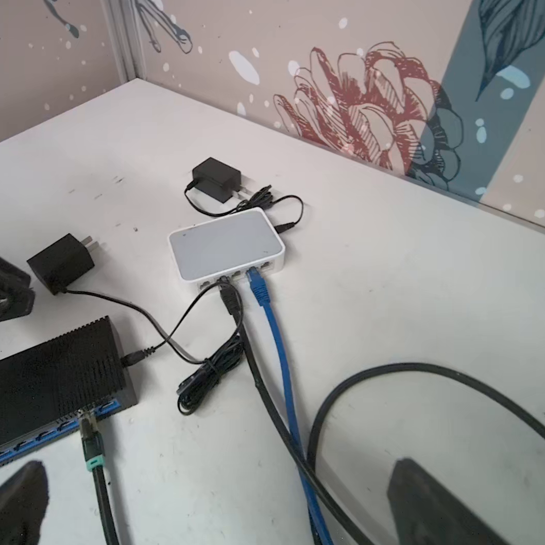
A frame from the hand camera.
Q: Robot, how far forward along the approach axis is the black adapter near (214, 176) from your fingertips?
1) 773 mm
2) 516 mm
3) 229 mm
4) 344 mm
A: 4
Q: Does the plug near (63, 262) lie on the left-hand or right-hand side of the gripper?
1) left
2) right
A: 1
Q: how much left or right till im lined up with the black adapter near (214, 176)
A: Left: 3 mm
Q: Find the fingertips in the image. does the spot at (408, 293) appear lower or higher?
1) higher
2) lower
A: 1
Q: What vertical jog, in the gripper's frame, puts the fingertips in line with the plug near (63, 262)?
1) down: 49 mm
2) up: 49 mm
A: 1
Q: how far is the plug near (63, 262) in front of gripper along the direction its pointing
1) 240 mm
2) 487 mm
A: 1
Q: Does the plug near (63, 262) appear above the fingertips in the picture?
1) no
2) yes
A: 2
